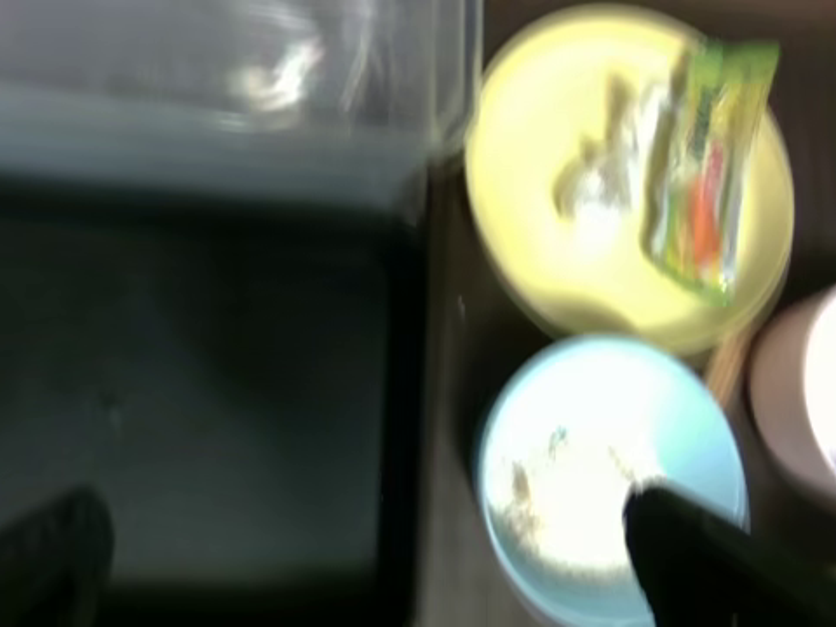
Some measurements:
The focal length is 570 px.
**Question:** Sliding the camera sideways to centre the yellow plate seen at column 587, row 288, which way should it move, right or left?
**Answer:** Right

**Question:** Between the yellow plate seen at column 587, row 288 and the image centre, which has the smaller pixel x-coordinate, the centre or the object?
**Answer:** The centre

**Question:** Which half, top or bottom, does the light blue bowl seen at column 598, row 382 occupy after the frame is given a three-quarter turn clockwise?
**Answer:** Top

